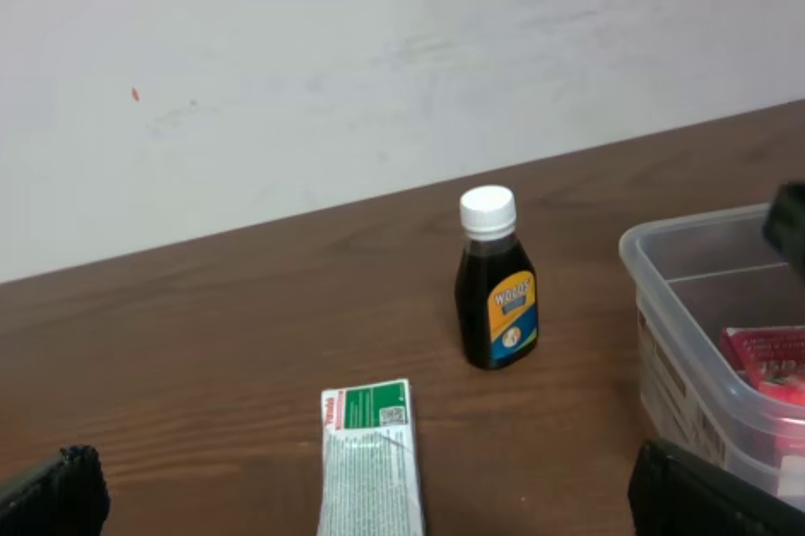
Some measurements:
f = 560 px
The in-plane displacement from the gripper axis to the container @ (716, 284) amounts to 18.5cm to the right and 5.5cm down.
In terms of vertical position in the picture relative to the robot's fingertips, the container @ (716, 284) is further up.
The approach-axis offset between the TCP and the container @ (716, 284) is 17.9cm.
